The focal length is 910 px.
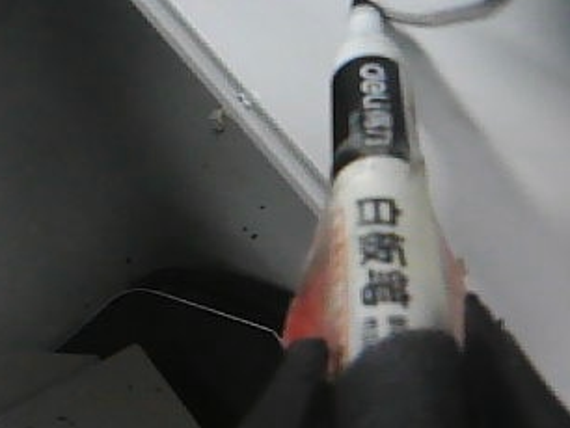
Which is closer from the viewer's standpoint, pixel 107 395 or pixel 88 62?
pixel 107 395

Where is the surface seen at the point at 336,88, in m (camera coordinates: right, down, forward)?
(0.009, -0.023, 0.168)

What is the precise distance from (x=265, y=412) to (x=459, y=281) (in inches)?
1.95

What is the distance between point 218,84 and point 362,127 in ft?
0.443

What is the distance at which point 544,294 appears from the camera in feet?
0.644

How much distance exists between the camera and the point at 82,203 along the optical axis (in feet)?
3.462

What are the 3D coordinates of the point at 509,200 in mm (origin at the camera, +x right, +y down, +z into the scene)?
(47, -3, 188)

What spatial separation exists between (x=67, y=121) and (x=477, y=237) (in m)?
0.918

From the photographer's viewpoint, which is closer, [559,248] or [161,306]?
[559,248]

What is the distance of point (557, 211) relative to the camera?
0.175 m

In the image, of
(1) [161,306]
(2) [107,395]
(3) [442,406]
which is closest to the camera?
(3) [442,406]

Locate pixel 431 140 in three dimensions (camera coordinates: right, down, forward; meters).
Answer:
(0.032, -0.016, 0.200)

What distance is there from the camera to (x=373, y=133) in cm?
15.2

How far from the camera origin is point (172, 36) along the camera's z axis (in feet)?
0.957

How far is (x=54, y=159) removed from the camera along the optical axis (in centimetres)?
107.2

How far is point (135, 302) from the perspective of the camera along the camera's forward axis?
0.890 metres

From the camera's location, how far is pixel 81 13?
107.8 cm

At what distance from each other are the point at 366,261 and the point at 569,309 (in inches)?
3.24

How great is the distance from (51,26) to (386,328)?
1.039 metres

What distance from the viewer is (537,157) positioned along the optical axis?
17.1 centimetres

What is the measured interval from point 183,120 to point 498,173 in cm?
86.0

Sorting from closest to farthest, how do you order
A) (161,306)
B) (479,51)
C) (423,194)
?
(423,194), (479,51), (161,306)

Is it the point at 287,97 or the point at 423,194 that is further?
the point at 287,97
